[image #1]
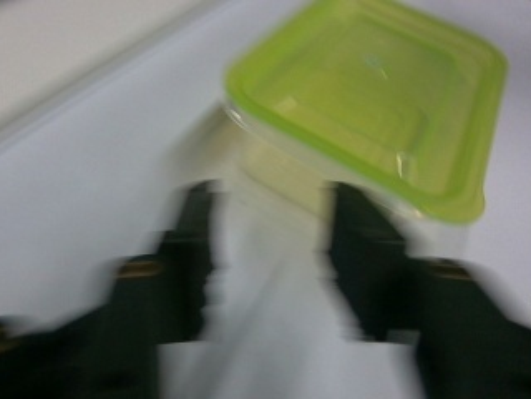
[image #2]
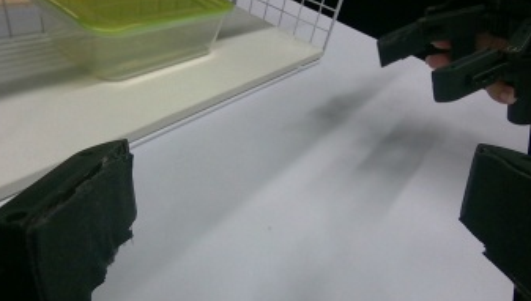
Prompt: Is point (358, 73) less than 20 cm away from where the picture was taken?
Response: no

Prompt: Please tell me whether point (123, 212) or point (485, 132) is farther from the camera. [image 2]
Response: point (485, 132)

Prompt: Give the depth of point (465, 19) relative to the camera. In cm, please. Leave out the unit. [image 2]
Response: 26

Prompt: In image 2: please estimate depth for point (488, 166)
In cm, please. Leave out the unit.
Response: 8

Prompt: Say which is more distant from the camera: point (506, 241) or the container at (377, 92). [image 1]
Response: container at (377, 92)

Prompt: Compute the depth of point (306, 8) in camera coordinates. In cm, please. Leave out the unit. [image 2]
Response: 60

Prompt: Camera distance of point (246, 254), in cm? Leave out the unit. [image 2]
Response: 20

